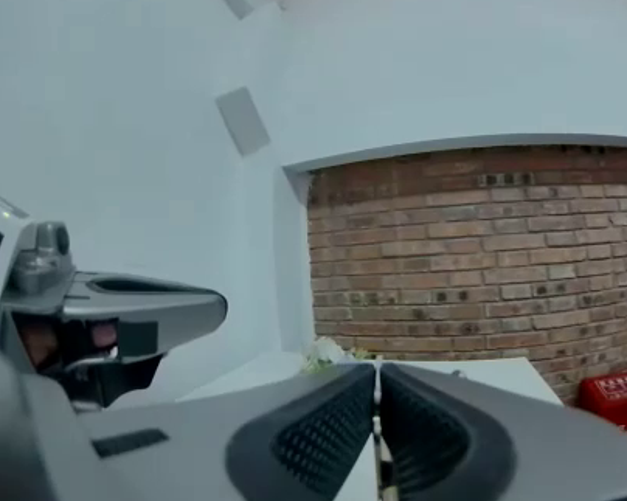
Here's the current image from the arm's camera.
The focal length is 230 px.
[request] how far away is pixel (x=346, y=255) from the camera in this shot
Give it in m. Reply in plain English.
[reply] Pixel (x=346, y=255) appears at a camera distance of 0.910m.
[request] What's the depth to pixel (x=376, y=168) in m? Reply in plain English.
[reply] In camera coordinates, pixel (x=376, y=168) has a depth of 0.870m.
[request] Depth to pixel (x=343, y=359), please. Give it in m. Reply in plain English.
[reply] Pixel (x=343, y=359) lies at roughly 0.467m from the camera.
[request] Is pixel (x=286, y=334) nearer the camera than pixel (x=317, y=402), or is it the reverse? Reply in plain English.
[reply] For pixel (x=286, y=334) versus pixel (x=317, y=402), closer to the camera is pixel (x=317, y=402).
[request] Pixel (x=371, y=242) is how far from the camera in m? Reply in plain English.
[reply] From where the picture was taken, pixel (x=371, y=242) is about 0.865m away.
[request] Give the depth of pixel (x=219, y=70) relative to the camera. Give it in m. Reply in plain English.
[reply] From where the picture was taken, pixel (x=219, y=70) is about 0.784m away.
